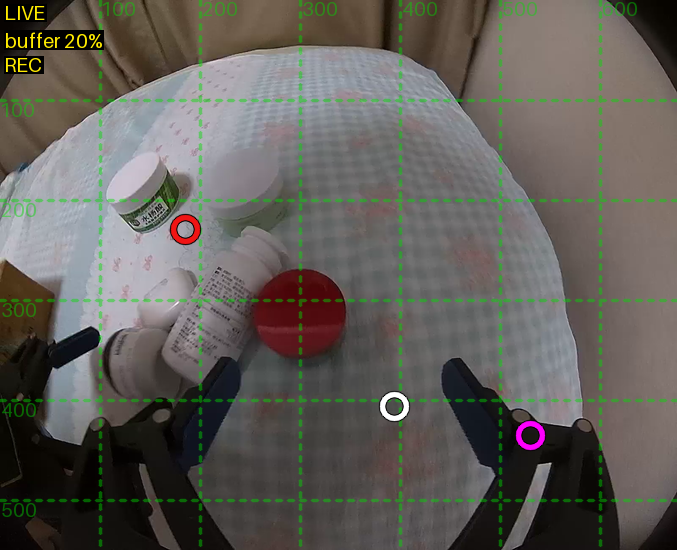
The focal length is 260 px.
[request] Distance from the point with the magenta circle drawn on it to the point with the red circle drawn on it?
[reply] 274 mm.
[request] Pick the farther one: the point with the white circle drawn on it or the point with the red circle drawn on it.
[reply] The point with the red circle drawn on it.
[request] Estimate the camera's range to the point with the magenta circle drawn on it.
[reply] 52 mm.
